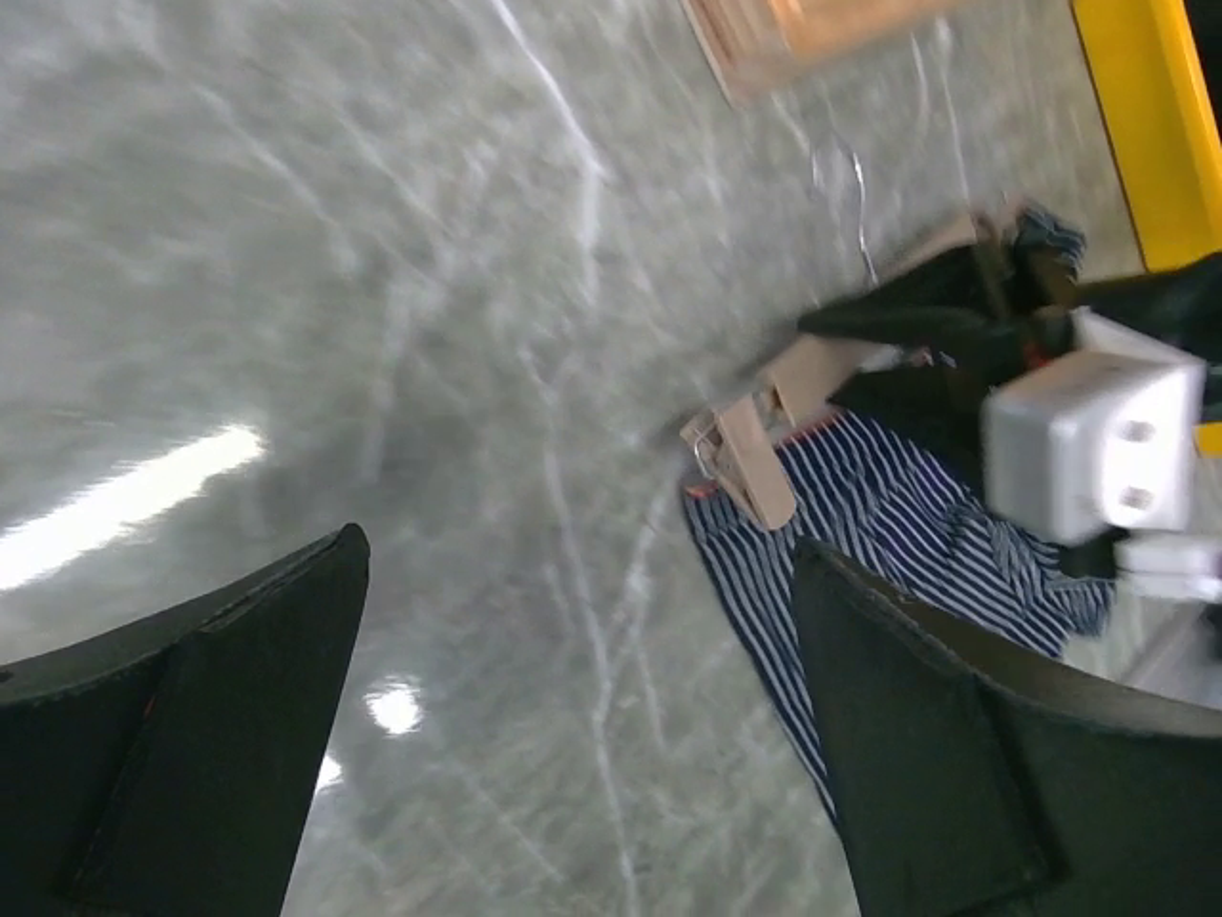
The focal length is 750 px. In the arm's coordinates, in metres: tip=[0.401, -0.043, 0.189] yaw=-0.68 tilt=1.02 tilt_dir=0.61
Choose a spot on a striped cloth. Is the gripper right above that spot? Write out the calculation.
Striped cloth: at (875, 497)
Going straight down, the gripper lands at: (421, 536)
Gap right in the picture ~ 0.241 m
Gap up in the picture ~ 0.023 m
Picture right, in the arm's axes = (cos(yaw), sin(yaw)) = (cos(-0.68), sin(-0.68)) = (0.778, -0.629)
Picture up, in the arm's axes = (-sin(yaw), cos(yaw)) = (0.629, 0.778)
Move = gap right * picture right + gap up * picture up = 0.241 * (0.778, -0.629) + 0.023 * (0.629, 0.778) = (0.202, -0.134) m
Target = tip + move = (0.401, -0.043) + (0.202, -0.134) = (0.603, -0.177) m
Distance to move = sqrt(0.202**2 + (-0.134)**2) = 0.242 m
Lined up (within 0.02 m)? 0.242 >= 0.02, so no
